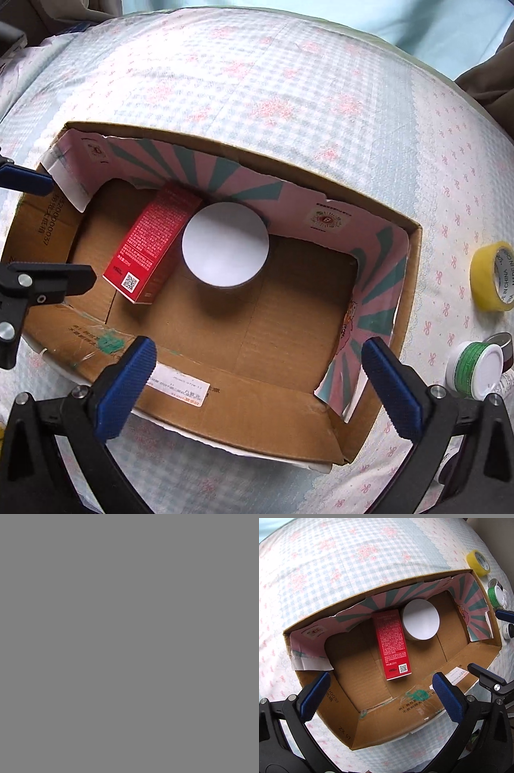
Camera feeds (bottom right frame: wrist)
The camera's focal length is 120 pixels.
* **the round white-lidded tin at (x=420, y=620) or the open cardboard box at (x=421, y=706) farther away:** The round white-lidded tin.
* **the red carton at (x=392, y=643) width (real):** 41mm.
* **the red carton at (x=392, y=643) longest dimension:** 101mm.
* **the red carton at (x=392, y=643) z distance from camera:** 177mm.
